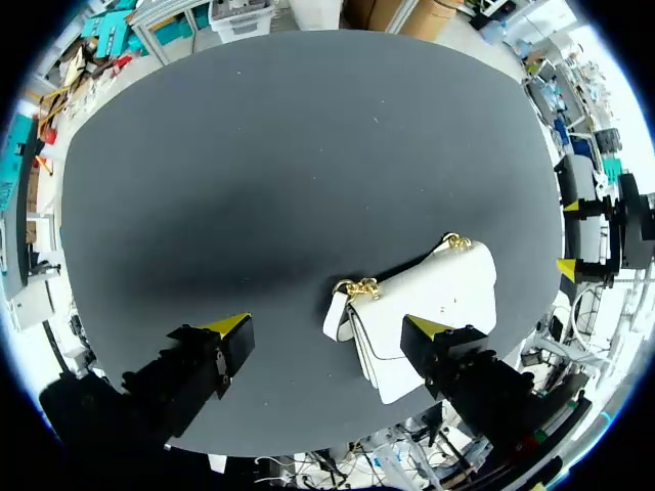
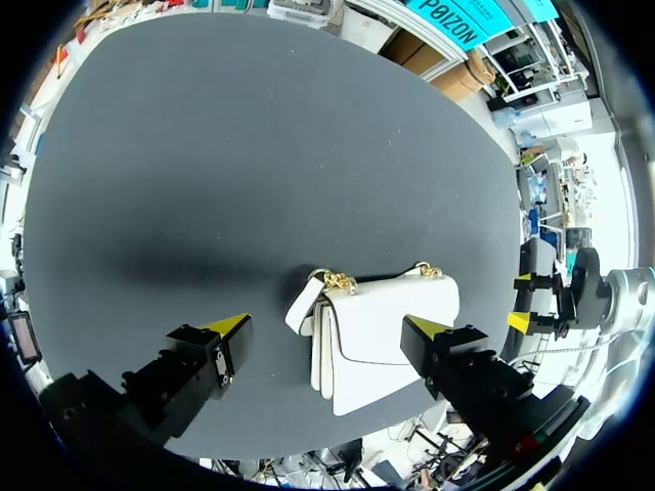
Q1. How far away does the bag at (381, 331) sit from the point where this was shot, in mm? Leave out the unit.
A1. 191

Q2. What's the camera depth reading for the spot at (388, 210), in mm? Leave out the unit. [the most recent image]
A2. 269

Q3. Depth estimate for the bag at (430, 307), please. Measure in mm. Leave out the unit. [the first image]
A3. 199

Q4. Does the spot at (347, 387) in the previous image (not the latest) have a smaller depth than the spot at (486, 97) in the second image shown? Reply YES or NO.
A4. YES

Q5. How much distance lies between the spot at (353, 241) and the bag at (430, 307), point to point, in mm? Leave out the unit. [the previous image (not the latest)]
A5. 111

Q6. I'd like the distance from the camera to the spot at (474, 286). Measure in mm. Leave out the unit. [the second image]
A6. 365

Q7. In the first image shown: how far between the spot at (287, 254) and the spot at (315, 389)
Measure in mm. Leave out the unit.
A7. 188

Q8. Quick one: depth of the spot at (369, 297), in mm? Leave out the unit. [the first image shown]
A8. 203

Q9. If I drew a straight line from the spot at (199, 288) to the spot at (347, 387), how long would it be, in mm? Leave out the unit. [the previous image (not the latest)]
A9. 232

